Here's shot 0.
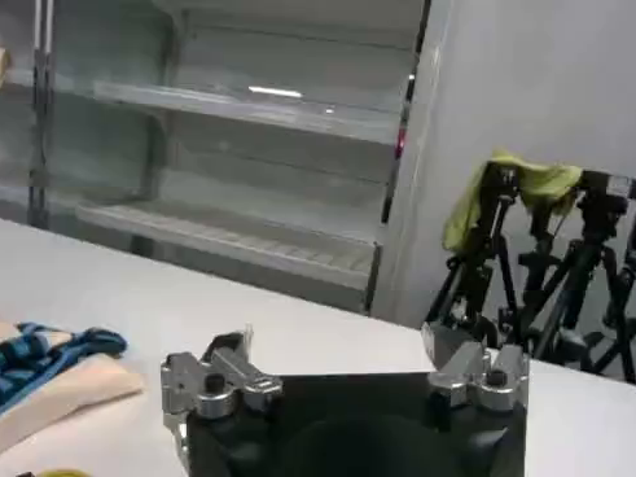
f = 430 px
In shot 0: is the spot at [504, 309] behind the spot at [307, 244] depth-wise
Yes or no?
No

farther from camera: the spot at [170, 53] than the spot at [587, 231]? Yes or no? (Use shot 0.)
Yes

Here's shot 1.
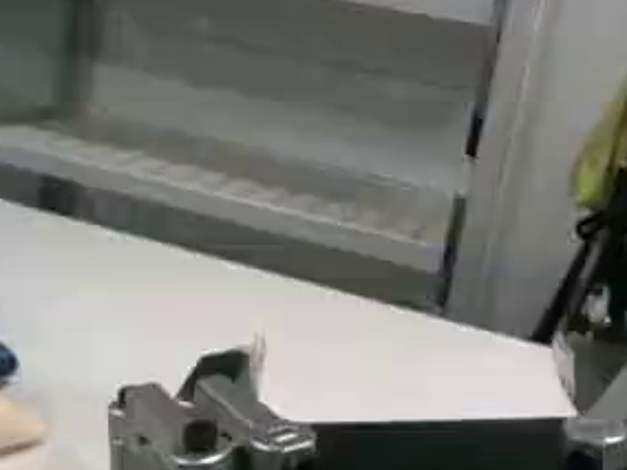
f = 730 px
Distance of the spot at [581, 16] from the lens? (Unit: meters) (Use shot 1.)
Around 1.419 m

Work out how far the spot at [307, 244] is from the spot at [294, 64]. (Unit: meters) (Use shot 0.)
Around 0.622 m

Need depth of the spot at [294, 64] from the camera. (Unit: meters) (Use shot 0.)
Around 1.451 m

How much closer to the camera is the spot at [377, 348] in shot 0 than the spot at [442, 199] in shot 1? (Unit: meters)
0.828 m

